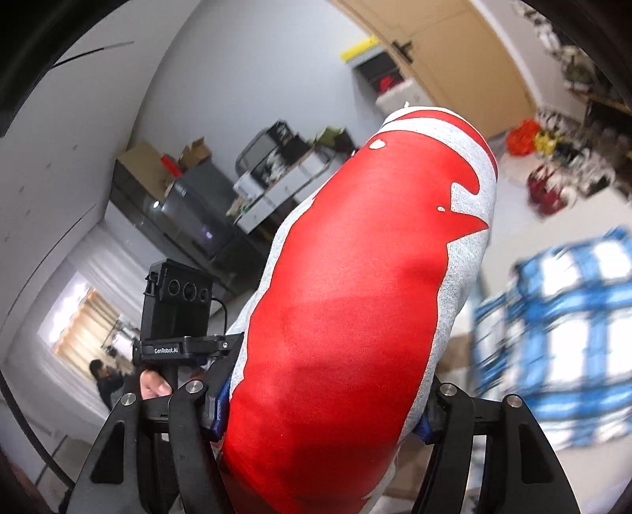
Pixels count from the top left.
depth of pixel [245, 181]
a: 170 centimetres
b: 367 centimetres
=> a
What distance separates pixel [143, 123] from pixel [137, 175]?
a: 112 centimetres
b: 62 centimetres
=> b
Has pixel [143, 123] got more than 100 centimetres of space between it and the camera?
a: Yes
b: No
=> a
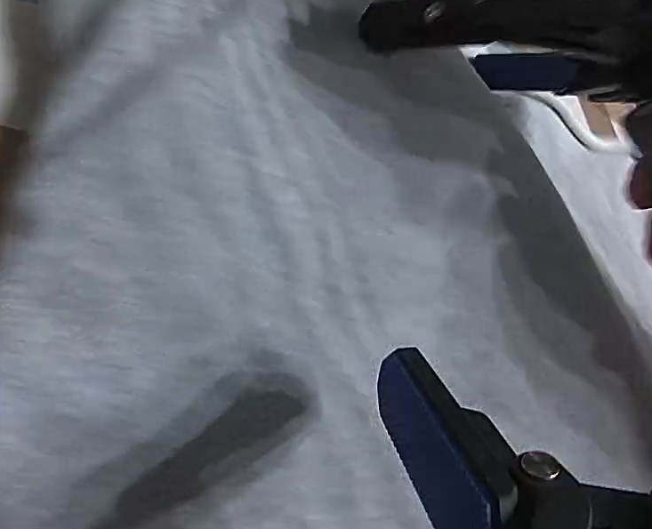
depth of pixel [67, 184]
a: 6 centimetres
b: 24 centimetres
c: 47 centimetres
d: 12 centimetres
=> d
What distance separates pixel [156, 476] from pixel [482, 354]?
a: 5 centimetres
b: 11 centimetres
=> b
Has pixel [138, 308] got more than 19 centimetres of space between it and the camera?
a: No
b: Yes
=> a
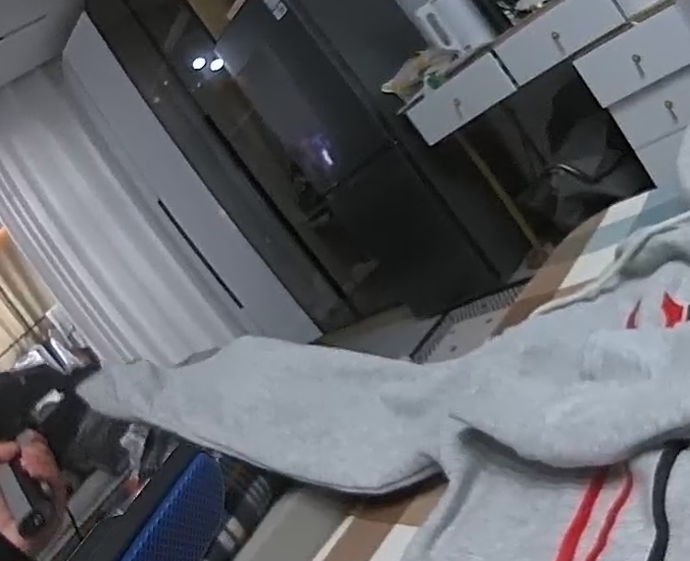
depth of pixel [437, 251]
a: 93 centimetres
b: 218 centimetres
c: 142 centimetres
=> b
What distance separates pixel [383, 331] from pixel [437, 251]?
a: 55 centimetres
b: 34 centimetres
=> a
Has pixel [383, 331] got more than 120 centimetres of space between it and the camera?
a: No
b: Yes
=> b
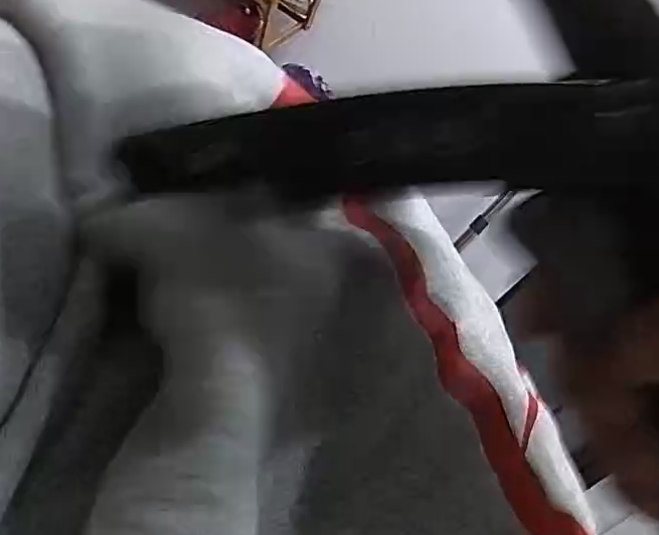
depth of pixel [397, 339]
a: 13 centimetres
b: 24 centimetres
c: 46 centimetres
=> a
What distance separates pixel [245, 289] from pixel [541, 52]?
a: 259 centimetres
b: 72 centimetres
c: 169 centimetres
d: 110 centimetres
=> d
Has pixel [541, 52] got more than 60 centimetres of space between it and the camera?
a: Yes
b: No
=> a
